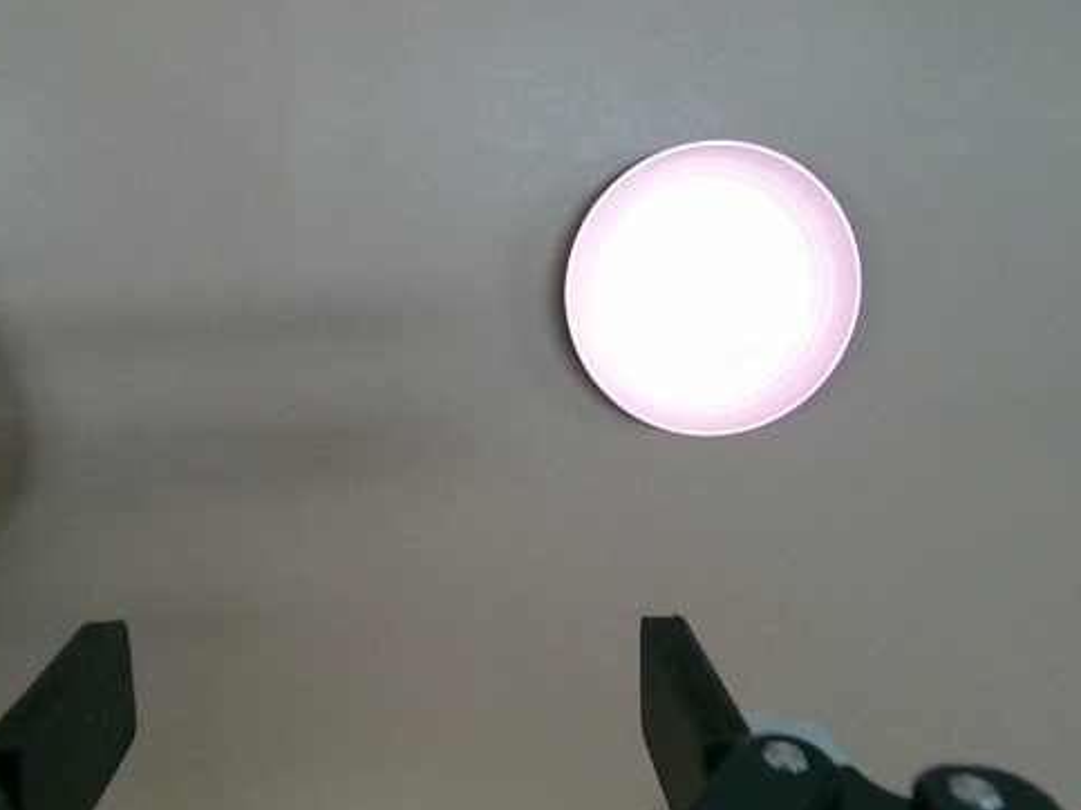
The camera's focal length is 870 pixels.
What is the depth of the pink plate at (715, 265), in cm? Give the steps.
Real size ≈ 19.5 cm
Edges: (712, 142), (712, 435)
Size in the image = 435 − 142 = 293 px
Depth = focal length × real size / size in the image = 870 × 19.5 / 293 = 57.9 cm
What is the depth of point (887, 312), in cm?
59.3
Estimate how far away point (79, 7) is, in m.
0.572
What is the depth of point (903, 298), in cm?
59.2
